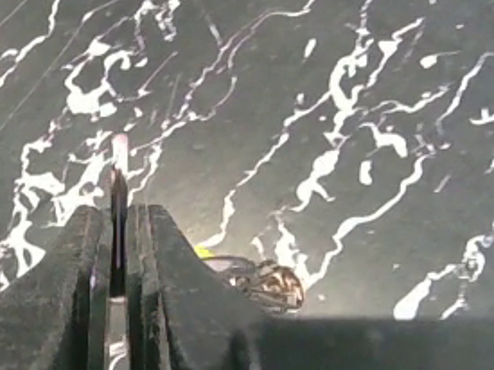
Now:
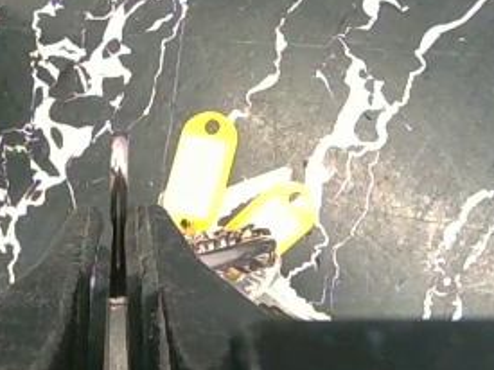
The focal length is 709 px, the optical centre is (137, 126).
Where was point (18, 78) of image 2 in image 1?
[1, 199]
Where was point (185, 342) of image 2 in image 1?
on the gripper
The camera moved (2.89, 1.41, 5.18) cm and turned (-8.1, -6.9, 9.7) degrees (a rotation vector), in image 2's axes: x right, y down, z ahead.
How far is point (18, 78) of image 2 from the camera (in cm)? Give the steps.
Match in image 1: (1, 199)
Lens distortion: small
Corrected for the turn = (1, 199) rotated by (8.1, 6.9, -9.7) degrees = (94, 113)
Parallax in x = 94 - 18 = 76 px
Pixels from centre = 94 - 137 = -43 px
Depth = (focal length * move right - pixels from centre * move ahead) / parallax = (709 * 2.89 - (-43) * 5.18) / 76 = (2049.01 - (-222.74)) / 76 = 2271.75 / 76 = 29.9 cm
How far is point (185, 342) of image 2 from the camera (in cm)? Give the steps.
Match in image 1: it moves with the camera, so can't triangulate
Depth by eye ≈ 7.6 cm
